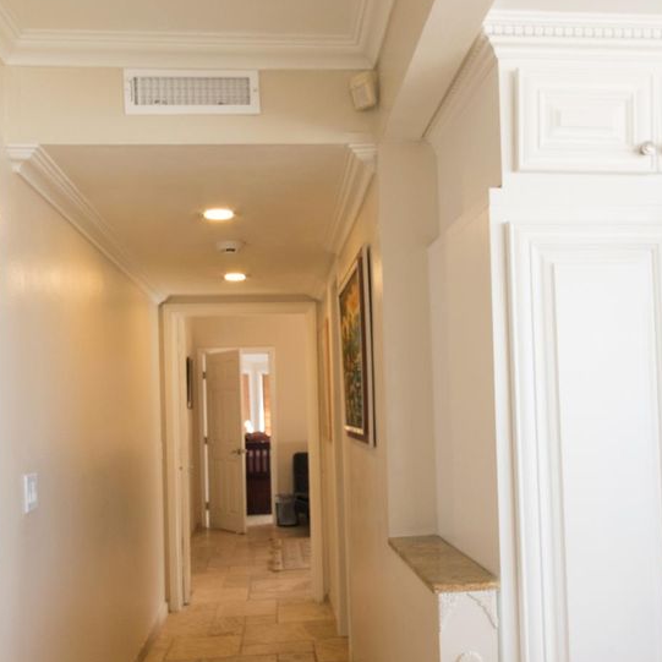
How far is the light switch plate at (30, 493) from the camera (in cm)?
203.5
